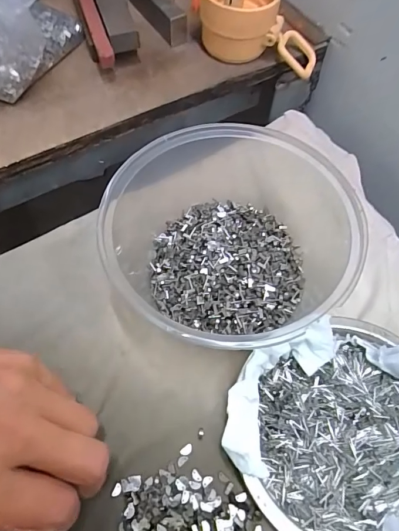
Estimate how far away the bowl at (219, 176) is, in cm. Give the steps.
Opposite edges: (97, 237), (367, 237)
Real size ≈ 16.8 cm
Size in the image = 367 − 97 = 270 px
Focal length ≈ 380 px
Depth = focal length × real size / size in the image = 380 × 16.8 / 270 = 23.6 cm
